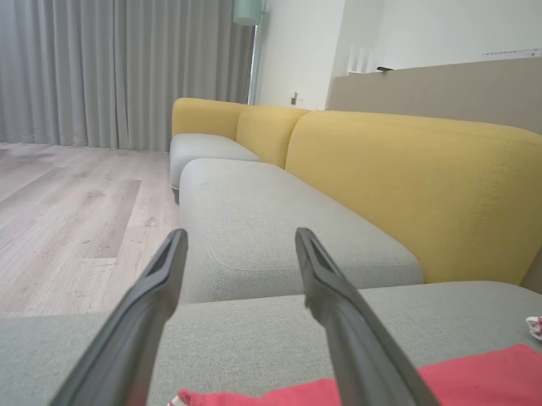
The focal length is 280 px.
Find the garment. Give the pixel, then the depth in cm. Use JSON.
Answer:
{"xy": [489, 373], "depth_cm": 32.1}

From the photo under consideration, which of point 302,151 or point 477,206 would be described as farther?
point 302,151

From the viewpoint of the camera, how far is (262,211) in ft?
2.551

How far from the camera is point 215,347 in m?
0.301

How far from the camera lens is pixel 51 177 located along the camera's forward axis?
183.7 centimetres

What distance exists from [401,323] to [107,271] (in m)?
0.983

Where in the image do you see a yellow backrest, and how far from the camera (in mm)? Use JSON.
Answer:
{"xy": [420, 186], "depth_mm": 806}

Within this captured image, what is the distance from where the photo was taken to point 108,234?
3.973ft

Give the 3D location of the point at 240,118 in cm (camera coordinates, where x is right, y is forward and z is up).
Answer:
(-29.4, 260.1, 79.2)

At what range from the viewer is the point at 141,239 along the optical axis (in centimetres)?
122.4

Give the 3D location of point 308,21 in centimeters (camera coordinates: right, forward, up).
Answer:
(27.2, 209.8, 133.9)

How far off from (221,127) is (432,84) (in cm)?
187.5

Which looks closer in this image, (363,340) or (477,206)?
(363,340)

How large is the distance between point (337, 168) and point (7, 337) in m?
1.115

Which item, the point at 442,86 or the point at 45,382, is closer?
the point at 45,382

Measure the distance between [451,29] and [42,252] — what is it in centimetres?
205.6

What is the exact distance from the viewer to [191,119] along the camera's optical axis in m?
2.579

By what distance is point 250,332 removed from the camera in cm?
33.6

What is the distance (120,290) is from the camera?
34.63 inches
